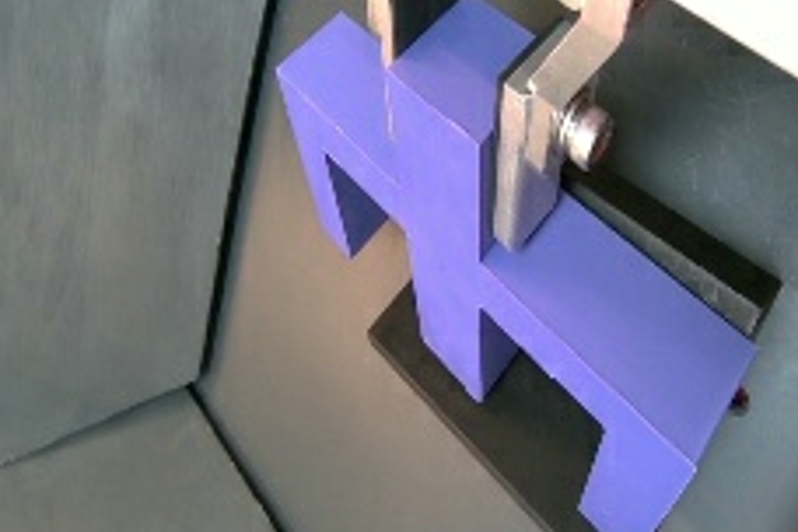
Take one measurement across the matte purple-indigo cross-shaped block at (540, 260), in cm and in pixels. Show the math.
Actual size ≈ 15.6 cm
Opposite edges: (330, 22), (705, 447)
Apparent size = sqrt((705 - 330)^2 + (447 - 22)^2) = 567 px
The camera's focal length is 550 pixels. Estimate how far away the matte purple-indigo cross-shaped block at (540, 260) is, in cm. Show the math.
Depth = focal length * actual size / apparent size = 550 * 15.6 / 567 = 15.1 cm
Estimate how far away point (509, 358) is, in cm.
20.8
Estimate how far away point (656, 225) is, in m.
0.156
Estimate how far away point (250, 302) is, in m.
0.342
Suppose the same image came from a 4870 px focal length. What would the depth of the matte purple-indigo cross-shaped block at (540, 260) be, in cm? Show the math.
Depth = focal length * actual size / apparent size = 4870 * 15.6 / 567 = 134.0 cm
